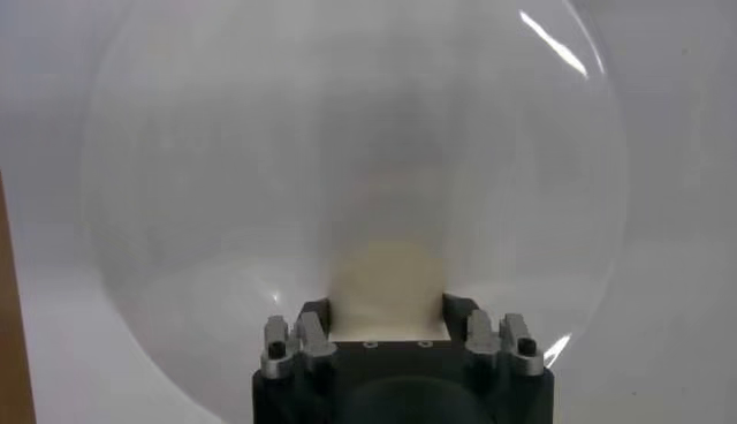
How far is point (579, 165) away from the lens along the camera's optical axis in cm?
24.0

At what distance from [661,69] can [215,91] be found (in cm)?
29.2

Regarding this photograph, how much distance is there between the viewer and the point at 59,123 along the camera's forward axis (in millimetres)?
210

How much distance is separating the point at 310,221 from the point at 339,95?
0.077m

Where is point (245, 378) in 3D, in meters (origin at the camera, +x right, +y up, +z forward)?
(-0.076, -0.096, 0.228)

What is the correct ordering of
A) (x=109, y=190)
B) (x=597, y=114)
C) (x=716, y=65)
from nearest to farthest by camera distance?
(x=109, y=190) → (x=597, y=114) → (x=716, y=65)

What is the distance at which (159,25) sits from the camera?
0.646 ft

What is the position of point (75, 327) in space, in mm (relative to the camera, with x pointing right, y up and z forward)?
(-174, -64, 220)

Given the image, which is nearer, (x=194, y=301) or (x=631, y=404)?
(x=194, y=301)

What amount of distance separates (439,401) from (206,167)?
173 mm

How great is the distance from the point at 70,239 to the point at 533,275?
0.924 ft

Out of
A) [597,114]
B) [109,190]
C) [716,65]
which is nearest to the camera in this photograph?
[109,190]

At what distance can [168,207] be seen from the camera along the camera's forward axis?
21.4cm

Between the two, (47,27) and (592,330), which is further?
(592,330)

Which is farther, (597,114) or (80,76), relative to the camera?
(597,114)

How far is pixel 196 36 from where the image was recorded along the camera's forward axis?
8.01 inches

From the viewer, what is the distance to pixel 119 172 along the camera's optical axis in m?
0.202

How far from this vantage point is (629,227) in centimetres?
26.4

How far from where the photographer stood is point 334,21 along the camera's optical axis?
0.713 ft

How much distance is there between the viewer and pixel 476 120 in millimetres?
235

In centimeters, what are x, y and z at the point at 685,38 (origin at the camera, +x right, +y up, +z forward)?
(21.6, 12.4, 25.8)

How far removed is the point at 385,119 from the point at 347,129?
2.4 cm

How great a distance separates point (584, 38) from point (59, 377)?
1.216ft
